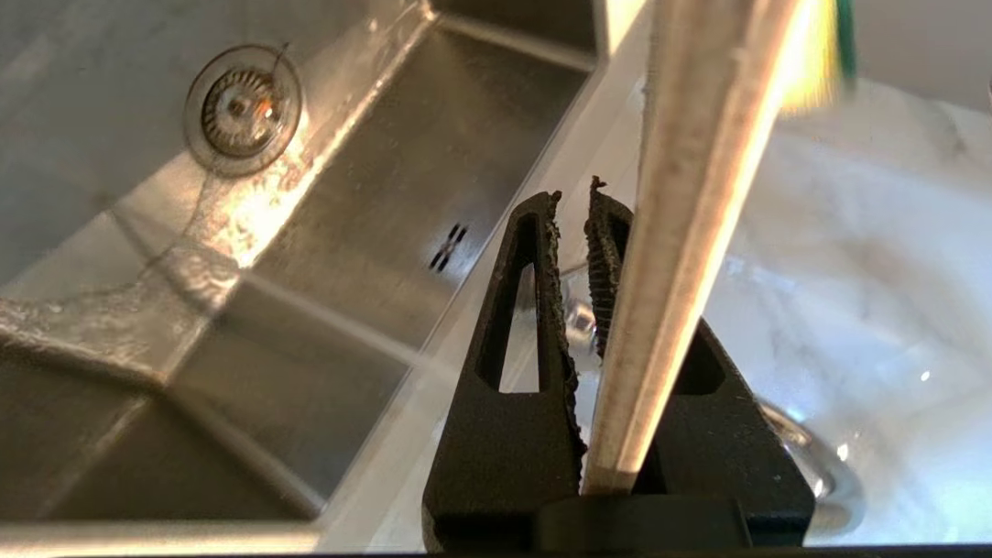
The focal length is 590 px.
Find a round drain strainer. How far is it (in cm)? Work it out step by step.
Location: (244, 104)
Edges: (243, 46), (243, 175)
Apparent size = 175 - 46 = 129 px
Real size ≈ 10.8 cm
Depth = focal length * real size / apparent size = 590 * 10.8 / 129 = 49.4 cm
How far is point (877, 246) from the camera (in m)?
0.610
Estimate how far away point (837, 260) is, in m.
0.607
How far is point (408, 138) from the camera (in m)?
0.581
